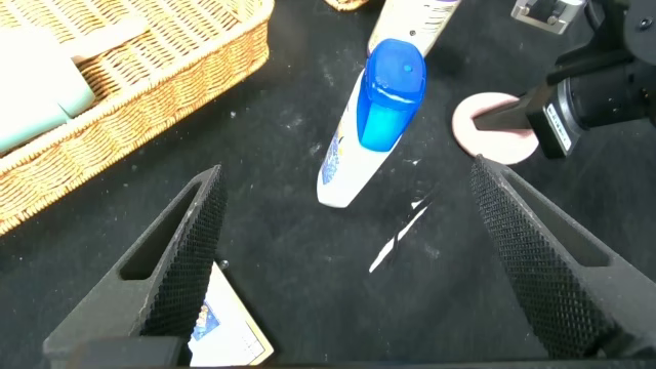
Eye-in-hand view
### The blue-capped white bottle at 371,122 closer than pixel 229,46?
Yep.

### Which lies at a shorter distance from the camera: pixel 345,148 or pixel 390,334?
Pixel 345,148.

### In this picture, how far from the camera is pixel 365,236? In millimetres, please.
309 millimetres.

### Pixel 412,283 is less than 200 millimetres from camera, true?
Nope.

### How much distance separates the camera from pixel 241,66? In millimetres, please.
330 millimetres.

### Determine the distance from pixel 229,46 to the blue-capped white bottle at 371,122. In millimetres, please.
177 millimetres.

### Checking: how far is pixel 297,199 from my camera right now? In millimetres, please.
310 millimetres.

